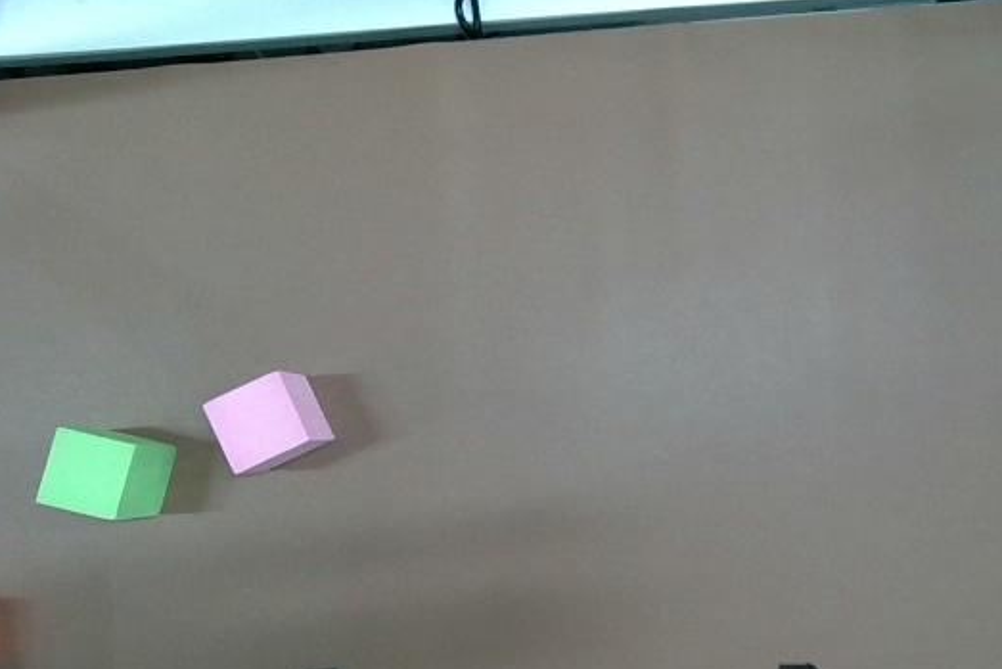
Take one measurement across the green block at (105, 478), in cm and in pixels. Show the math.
Physical size: about 6.6 cm
Endpoints: (96, 517), (116, 431)
Size in the image = sqrt((116 - 96)^2 + (517 - 431)^2) = 88 px
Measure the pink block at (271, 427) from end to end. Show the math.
Physical size: about 6.7 cm
Endpoints: (249, 382), (287, 461)
Size in the image = sqrt((287 - 249)^2 + (461 - 382)^2) = 88 px
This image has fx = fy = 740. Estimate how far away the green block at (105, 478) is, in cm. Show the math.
Depth = focal length * physical size / size in the image = 740 * 6.6 / 88 = 55.5 cm
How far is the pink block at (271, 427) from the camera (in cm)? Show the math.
Depth = focal length * physical size / size in the image = 740 * 6.7 / 88 = 56.3 cm
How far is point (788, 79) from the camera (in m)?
0.637
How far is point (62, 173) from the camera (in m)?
0.619
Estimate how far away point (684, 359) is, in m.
0.627
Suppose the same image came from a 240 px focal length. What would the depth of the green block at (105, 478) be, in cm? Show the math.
Depth = focal length * physical size / size in the image = 240 * 6.6 / 88 = 18.0 cm
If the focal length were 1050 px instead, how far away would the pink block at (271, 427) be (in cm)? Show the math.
Depth = focal length * physical size / size in the image = 1050 * 6.7 / 88 = 79.9 cm
